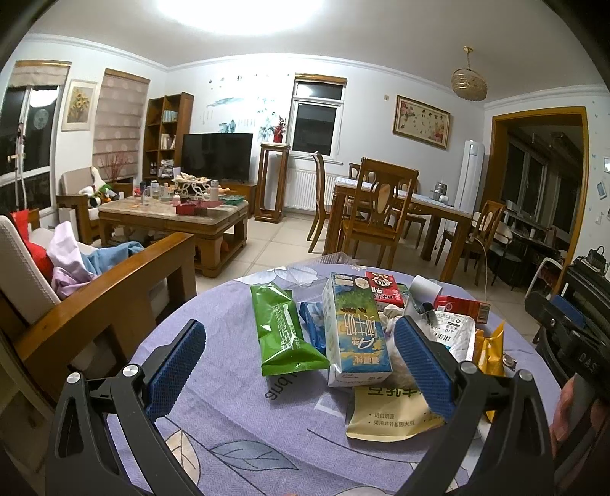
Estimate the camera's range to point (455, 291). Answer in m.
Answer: around 0.40 metres
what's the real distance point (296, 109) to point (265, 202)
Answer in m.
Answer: around 1.55 metres
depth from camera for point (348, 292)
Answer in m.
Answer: around 0.24 metres
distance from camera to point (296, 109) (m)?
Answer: around 3.10 metres
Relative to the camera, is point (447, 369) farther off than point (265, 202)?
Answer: no
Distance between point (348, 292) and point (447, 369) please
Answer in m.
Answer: around 0.17 metres
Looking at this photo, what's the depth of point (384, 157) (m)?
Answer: around 3.18 metres
